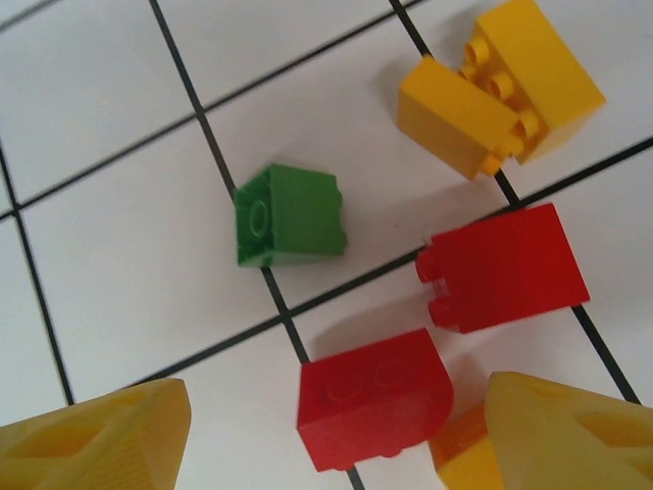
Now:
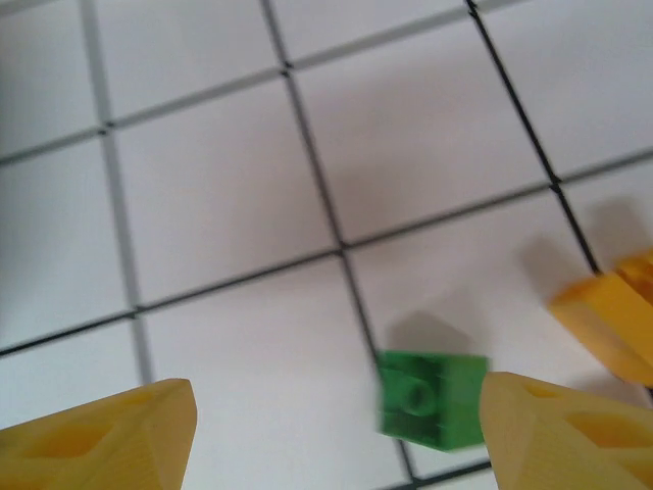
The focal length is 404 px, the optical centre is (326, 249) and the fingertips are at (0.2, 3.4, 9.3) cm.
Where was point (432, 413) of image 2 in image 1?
[267, 227]
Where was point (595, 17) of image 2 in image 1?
out of view
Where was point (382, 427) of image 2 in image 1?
[237, 259]
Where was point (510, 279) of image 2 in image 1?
[364, 106]
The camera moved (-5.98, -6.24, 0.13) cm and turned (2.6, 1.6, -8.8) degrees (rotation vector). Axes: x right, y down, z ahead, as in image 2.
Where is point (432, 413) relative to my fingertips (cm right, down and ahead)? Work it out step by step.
Same point in image 1: (267, 227)
Lens distortion: small
Corrected for the turn = (267, 227) rotated by (-2.6, -1.6, 8.8) degrees = (258, 236)
Shift in y = 236 − 413 = -177 px
Pixels from centre = 236 − 249 = -13 px
Depth = (focal length × move down − pixels from centre × move ahead) ÷ shift = (404 × (-6.24) − (-13) × 0.13) ÷ (-177) = (-2520.96 − (-1.69)) ÷ (-177) = -2519.27 ÷ (-177) = 14.2 cm
Right of the camera = (x − centre x) × depth ÷ focal length = (432 − 326) × 14.2 ÷ 404 = 3.7 cm
Down from the camera = (y − centre y) × depth ÷ focal length = (413 − 249) × 14.2 ÷ 404 = 5.8 cm
Offset = (right, down, depth) − fingertips = (3.7, 5.8, 14.2) − (0.2, 3.4, 9.3) = (3.5, 2.4, 4.9) cm
Would closing now pinch that exact spot? no
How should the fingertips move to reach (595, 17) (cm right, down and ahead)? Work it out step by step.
Same point in image 1: out of view, so can't triangulate
Estimated depth ≈ 19.6 cm
Right of the camera ≈ 13.2 cm
Down from the camera ≈ -11.4 cm
Offset = (right, down, depth) − fingertips = (13.2, -11.4, 19.6) − (0.2, 3.4, 9.3) = (13.0, -14.8, 10.3) cm
Would closing now pinch that exact spot? no
